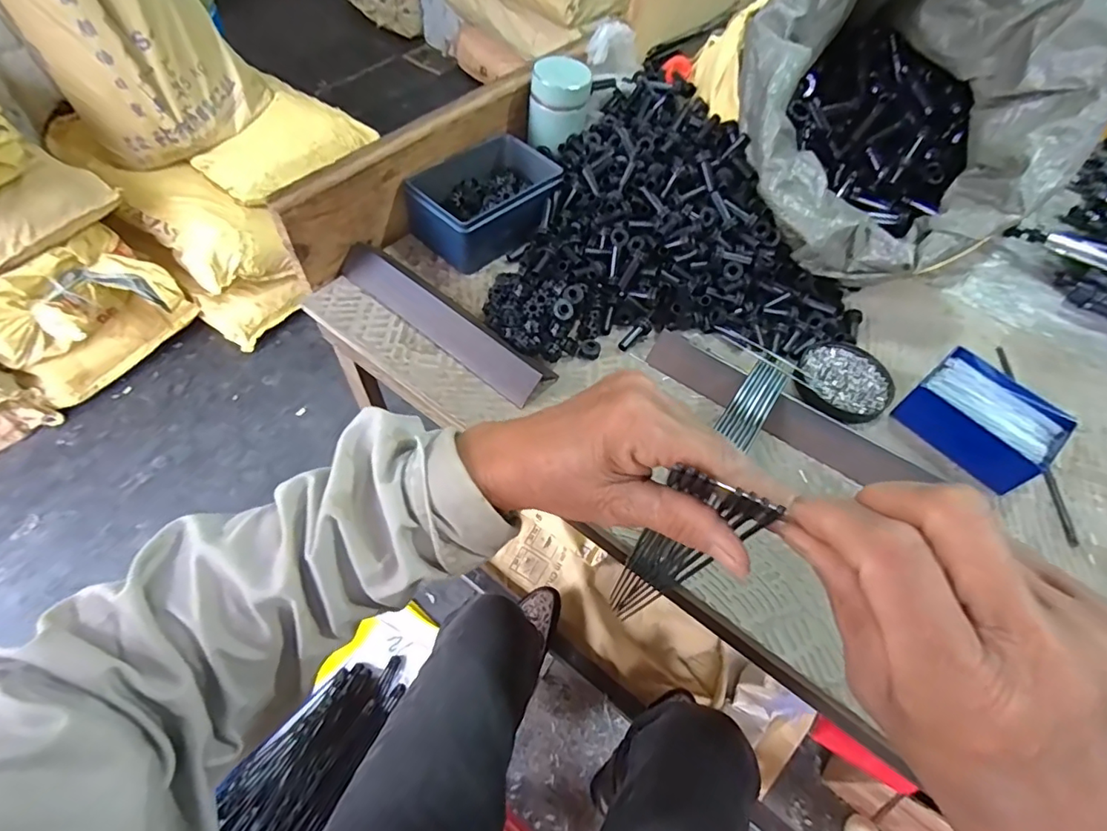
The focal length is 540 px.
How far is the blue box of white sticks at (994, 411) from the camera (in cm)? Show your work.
Opposite edges: (924, 377), (1049, 466)
Actual span ≈ 13.5 cm
Span in pixels = sqrt((1049 - 924)^2 + (466 - 377)^2) = 153 px
Depth = focal length * actual span / span in pixels = 540 * 13.5 / 153 = 47.6 cm
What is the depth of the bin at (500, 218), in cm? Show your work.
Opposite edges: (415, 237), (559, 164)
Actual span ≈ 17.1 cm
Span in pixels = sqrt((559 - 415)^2 + (237 - 164)^2) = 161 px
Depth = focal length * actual span / span in pixels = 540 * 17.1 / 161 = 57.4 cm
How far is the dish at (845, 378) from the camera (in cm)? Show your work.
Opposite edges: (795, 383), (893, 383)
Actual span ≈ 9.2 cm
Span in pixels = 893 - 795 = 98 px
Depth = focal length * actual span / span in pixels = 540 * 9.2 / 98 = 50.7 cm
